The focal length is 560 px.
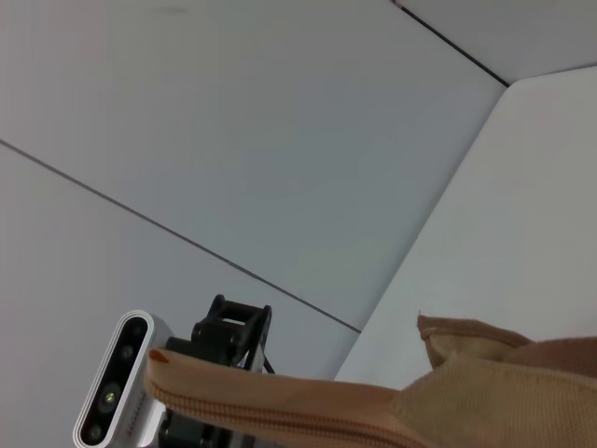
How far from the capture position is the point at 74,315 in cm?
71.2

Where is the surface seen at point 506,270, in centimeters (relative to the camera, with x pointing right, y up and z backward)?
(20.6, -4.6, -58.0)

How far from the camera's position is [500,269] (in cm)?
59.0

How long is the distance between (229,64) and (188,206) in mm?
185

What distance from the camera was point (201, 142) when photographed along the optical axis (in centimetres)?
71.4

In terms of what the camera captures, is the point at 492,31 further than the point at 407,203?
No

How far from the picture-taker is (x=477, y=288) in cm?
60.8

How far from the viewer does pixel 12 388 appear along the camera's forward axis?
70.9 centimetres

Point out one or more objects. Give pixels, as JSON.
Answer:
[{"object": "zipper tape", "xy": [279, 411]}]

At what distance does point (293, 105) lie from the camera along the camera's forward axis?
73.4cm

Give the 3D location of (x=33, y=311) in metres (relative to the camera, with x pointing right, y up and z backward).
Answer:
(-0.333, -0.105, -0.700)

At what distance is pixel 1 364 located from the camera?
70.1 cm

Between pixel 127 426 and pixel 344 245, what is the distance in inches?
20.35

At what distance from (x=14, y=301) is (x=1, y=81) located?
259mm

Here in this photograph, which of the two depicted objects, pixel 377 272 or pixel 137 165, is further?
pixel 377 272

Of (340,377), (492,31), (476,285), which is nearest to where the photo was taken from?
(476,285)

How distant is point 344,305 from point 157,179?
30.8cm

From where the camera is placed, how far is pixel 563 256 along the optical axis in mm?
518
